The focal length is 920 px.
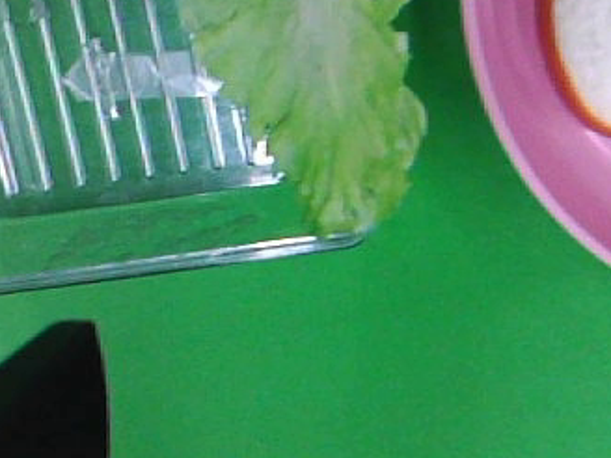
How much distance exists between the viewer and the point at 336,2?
216 mm

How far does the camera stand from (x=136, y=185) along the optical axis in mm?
296

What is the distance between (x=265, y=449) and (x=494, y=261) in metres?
0.10

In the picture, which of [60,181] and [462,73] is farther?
[60,181]

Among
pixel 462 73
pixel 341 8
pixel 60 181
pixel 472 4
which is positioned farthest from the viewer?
pixel 60 181

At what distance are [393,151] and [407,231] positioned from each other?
9.1cm

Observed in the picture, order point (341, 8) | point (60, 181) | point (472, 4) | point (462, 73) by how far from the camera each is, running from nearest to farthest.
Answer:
point (341, 8) < point (472, 4) < point (462, 73) < point (60, 181)

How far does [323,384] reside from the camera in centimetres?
31.4

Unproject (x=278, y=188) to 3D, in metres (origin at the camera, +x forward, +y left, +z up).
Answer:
(0.291, 0.009, 0.013)

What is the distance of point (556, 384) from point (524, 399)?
1.2 cm

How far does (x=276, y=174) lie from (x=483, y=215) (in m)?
0.07

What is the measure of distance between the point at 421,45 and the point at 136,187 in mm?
100

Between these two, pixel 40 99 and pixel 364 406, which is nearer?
pixel 40 99

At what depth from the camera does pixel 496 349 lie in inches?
12.00

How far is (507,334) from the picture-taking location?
303 millimetres

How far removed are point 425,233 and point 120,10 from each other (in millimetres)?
118

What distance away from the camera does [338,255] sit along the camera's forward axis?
299 millimetres

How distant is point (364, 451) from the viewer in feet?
1.05

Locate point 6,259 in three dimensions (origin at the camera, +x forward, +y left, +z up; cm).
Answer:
(30.8, 9.6, -0.9)

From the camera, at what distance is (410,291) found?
301 millimetres

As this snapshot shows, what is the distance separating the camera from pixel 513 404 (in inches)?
12.23

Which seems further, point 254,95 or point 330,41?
point 254,95

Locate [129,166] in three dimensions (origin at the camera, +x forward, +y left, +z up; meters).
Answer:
(0.294, 0.055, 0.020)
